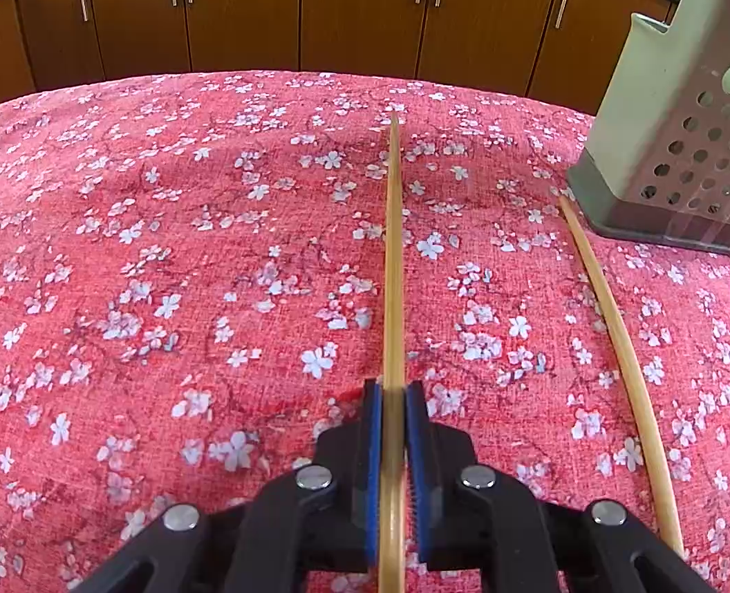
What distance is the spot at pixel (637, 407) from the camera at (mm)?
The camera is 128 mm from the spot at pixel (637, 407).
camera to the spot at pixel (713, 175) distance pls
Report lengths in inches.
That's 6.1 in.
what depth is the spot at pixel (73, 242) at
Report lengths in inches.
Its depth is about 6.4 in.
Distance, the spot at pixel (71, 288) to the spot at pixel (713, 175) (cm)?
I get 30.6 cm.
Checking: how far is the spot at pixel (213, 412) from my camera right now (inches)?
Somewhere near 4.8 in.
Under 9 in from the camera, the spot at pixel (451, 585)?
Yep.
